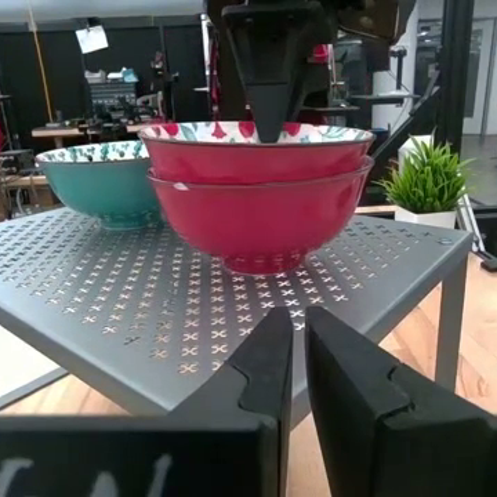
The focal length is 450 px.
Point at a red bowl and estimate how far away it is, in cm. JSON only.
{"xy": [257, 225], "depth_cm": 19.2}
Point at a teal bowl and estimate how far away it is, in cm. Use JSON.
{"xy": [97, 173], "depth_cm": 28.4}
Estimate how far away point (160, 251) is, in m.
0.27
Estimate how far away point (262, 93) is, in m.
0.27
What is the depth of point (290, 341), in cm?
8.5
